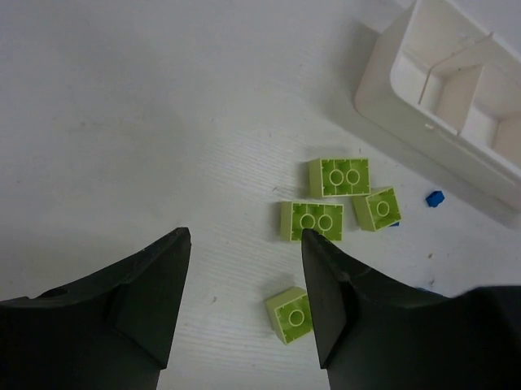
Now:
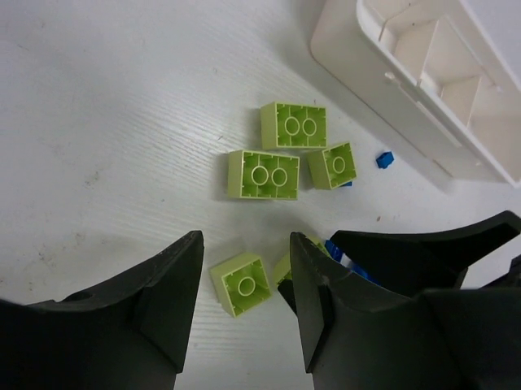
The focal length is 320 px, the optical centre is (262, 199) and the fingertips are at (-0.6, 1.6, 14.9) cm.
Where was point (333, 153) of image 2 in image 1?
[377, 199]
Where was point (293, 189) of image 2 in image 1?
[338, 233]
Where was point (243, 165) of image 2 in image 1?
[293, 214]
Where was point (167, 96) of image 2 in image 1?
[229, 158]
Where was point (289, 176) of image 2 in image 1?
[334, 221]
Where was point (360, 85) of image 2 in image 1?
[403, 133]
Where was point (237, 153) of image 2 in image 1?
[287, 203]
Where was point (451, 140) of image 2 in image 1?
[504, 179]
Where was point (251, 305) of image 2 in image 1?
[301, 334]
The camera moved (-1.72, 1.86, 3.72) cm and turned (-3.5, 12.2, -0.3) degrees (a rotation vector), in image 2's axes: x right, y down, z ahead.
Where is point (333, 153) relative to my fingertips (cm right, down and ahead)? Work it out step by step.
Match in image 1: (377, 199)
Lens distortion: small
With the camera's turn undone = (377, 199) rotated by (3.5, -12.2, 0.3) degrees = (305, 180)
Disparity in x = 305 − 333 = -28 px
Pixels from centre = 305 − 262 = 43 px
Depth = (focal length × move right − pixels from centre × move ahead) / disparity = (320 × (-1.72) − 43 × 3.72) / (-28) = (-550.4 − 159.96) / (-28) = -710.36 / (-28) = 25.4 cm
Right of the camera = (x − centre x) × depth / focal length = (333 − 262) × 25.4 / 320 = 5.6 cm
Down from the camera = (y − centre y) × depth / focal length = (153 − 199) × 25.4 / 320 = -3.7 cm
Offset = (right, down, depth) − fingertips = (5.6, -3.7, 25.4) − (-0.6, 1.6, 14.9) = (6.2, -5.3, 10.5) cm
Between the fingers? no
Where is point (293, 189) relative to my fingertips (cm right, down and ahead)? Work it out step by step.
Match in image 1: (338, 233)
Lens distortion: small
With the camera's turn undone = (338, 233) rotated by (3.5, -12.2, 0.3) degrees = (268, 213)
Disparity in x = 268 − 293 = -25 px
Pixels from centre = 268 − 262 = 6 px
Depth = (focal length × move right − pixels from centre × move ahead) / disparity = (320 × (-1.72) − 6 × 3.72) / (-25) = (-550.4 − 22.32) / (-25) = -572.72 / (-25) = 22.9 cm
Right of the camera = (x − centre x) × depth / focal length = (293 − 262) × 22.9 / 320 = 2.2 cm
Down from the camera = (y − centre y) × depth / focal length = (189 − 199) × 22.9 / 320 = -0.7 cm
Offset = (right, down, depth) − fingertips = (2.2, -0.7, 22.9) − (-0.6, 1.6, 14.9) = (2.8, -2.3, 8.0) cm
Between the fingers? no
